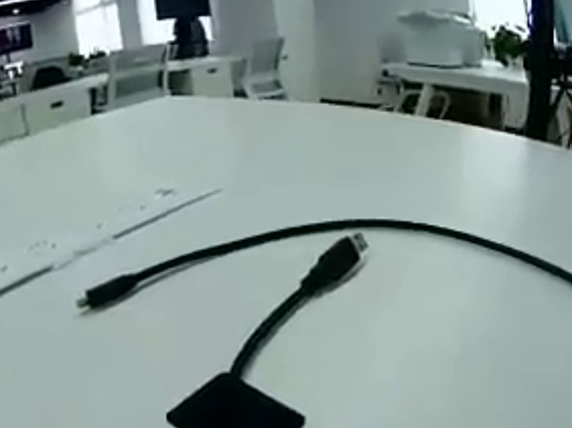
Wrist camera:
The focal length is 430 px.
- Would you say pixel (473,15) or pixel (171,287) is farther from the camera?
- pixel (473,15)
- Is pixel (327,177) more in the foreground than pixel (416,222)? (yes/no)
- no
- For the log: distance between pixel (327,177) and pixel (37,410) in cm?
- around 31.6 cm
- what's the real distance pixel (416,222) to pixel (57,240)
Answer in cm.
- around 27.1 cm
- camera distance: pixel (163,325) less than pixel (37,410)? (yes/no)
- no
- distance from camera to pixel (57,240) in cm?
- around 29.4 cm
